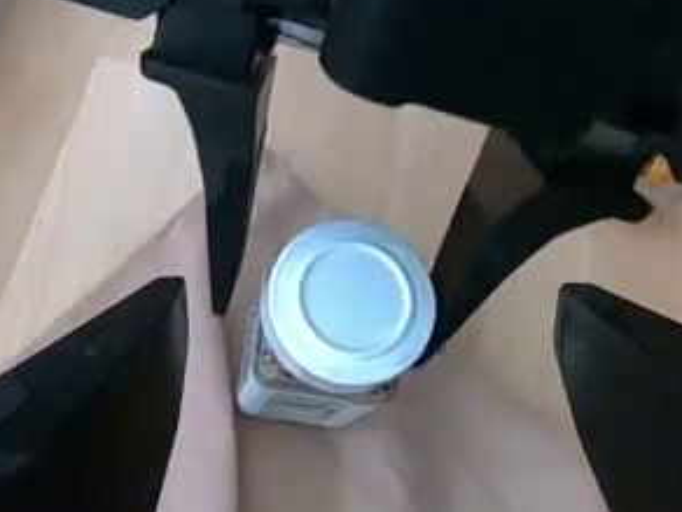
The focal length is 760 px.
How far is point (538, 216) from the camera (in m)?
0.186
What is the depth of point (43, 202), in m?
0.308
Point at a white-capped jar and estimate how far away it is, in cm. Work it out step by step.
Position in the image: (342, 314)
Opposite edges: (256, 308), (425, 342)
Apparent size = sqrt((425 - 256)^2 + (342 - 308)^2) = 172 px
Physical size: about 4.5 cm
Distance from the camera = focal length * physical size / apparent size = 760 * 4.5 / 172 = 19.9 cm
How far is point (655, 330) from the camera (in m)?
0.086
